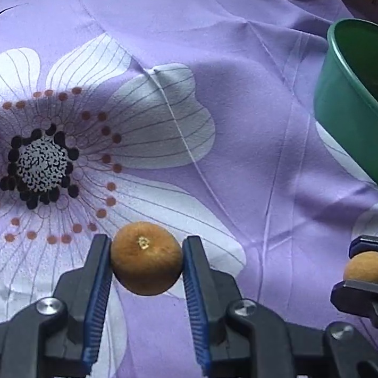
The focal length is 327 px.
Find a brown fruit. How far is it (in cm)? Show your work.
Position in the image: (145, 258)
Edge pixels: (146, 221), (146, 296)
Span in the image = 296 - 221 = 75 px
True span: about 2.6 cm
Distance = focal length * true span / span in the image = 327 * 2.6 / 75 = 11.3 cm
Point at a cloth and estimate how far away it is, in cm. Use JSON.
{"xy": [203, 28], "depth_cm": 32.2}
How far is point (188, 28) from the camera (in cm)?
31.9
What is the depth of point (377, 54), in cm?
27.2
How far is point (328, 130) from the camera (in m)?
0.222
